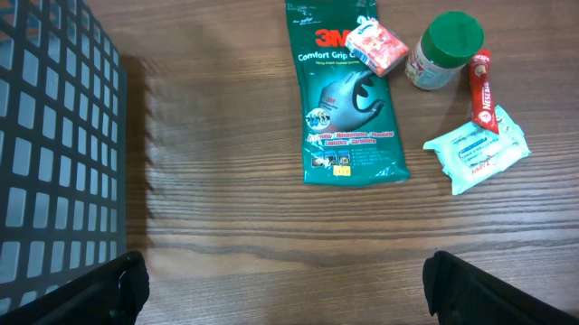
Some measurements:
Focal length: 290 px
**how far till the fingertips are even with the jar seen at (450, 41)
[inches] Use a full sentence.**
The remaining forward travel before the fingers are even with the jar seen at (450, 41) is 12.0 in.

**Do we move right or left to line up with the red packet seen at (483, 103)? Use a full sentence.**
The red packet seen at (483, 103) is positioned to the gripper's right.

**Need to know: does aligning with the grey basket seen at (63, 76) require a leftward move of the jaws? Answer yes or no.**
yes

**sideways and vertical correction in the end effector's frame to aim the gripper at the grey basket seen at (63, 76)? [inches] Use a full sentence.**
The sideways and vertical offset from the gripper's axis to the grey basket seen at (63, 76) is 8.1 in left and 1.1 in up.

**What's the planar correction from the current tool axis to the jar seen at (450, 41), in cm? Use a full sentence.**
The sideways and vertical offset from the gripper's axis to the jar seen at (450, 41) is 19.1 cm right and 5.0 cm up.

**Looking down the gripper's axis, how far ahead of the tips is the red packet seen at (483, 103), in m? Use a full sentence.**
To be level with the red packet seen at (483, 103), the gripper must still advance 0.304 m.

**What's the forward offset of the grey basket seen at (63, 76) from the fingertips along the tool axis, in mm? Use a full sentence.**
For the fingertips to be even with the grey basket seen at (63, 76), the arm must advance 201 mm.

